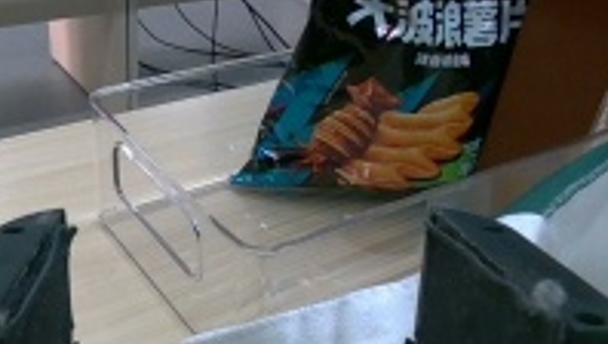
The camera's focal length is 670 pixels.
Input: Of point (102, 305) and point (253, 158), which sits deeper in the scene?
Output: point (253, 158)
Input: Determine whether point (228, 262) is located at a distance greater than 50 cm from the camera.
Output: nope
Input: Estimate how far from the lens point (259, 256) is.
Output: roughly 23.8 cm
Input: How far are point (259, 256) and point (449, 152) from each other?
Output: roughly 18.2 cm
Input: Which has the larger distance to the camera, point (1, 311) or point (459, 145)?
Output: point (459, 145)
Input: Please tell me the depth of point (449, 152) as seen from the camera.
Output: roughly 38.7 cm
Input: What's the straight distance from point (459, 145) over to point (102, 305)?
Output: roughly 21.1 cm
